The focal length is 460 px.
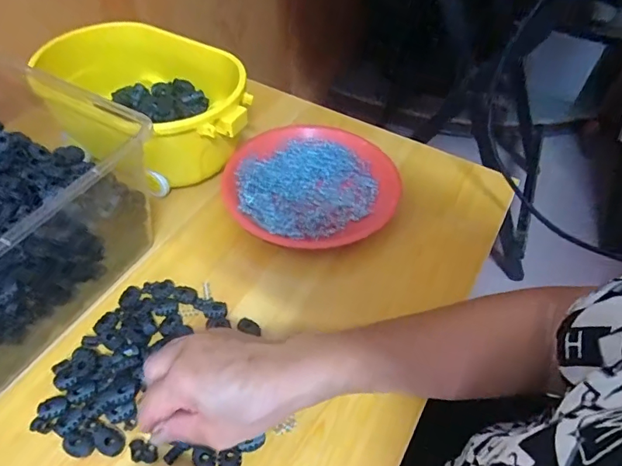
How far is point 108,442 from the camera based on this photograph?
34.8 cm

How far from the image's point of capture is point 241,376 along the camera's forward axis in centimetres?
28.7

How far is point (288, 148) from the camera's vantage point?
558 mm

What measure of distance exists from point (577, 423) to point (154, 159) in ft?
1.379

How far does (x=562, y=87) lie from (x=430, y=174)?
3.027ft

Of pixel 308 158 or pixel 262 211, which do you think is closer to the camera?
pixel 262 211

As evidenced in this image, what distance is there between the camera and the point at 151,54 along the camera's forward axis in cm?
58.7

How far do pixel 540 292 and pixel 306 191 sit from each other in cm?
26.7

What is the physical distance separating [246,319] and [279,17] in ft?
2.275

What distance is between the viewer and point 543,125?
1.418 m

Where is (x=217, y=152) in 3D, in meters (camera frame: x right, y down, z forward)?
(-0.102, -0.088, 0.506)

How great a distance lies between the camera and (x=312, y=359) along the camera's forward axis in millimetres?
304

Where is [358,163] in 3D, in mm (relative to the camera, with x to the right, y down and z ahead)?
(56, -83, 556)

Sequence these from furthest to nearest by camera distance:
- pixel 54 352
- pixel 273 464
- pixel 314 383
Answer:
pixel 54 352, pixel 273 464, pixel 314 383

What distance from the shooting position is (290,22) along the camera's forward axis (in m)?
0.909

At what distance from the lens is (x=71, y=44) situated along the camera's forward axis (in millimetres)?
580

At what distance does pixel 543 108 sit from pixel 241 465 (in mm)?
1359

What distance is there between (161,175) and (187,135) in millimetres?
67

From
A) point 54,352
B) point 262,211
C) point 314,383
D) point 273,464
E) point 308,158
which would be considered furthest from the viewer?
point 308,158

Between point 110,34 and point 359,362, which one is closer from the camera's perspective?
point 359,362

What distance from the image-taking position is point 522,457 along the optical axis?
23.3 cm

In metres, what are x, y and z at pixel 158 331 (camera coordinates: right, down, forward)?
(-0.135, 0.087, 0.410)

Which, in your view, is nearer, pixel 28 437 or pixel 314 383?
pixel 314 383
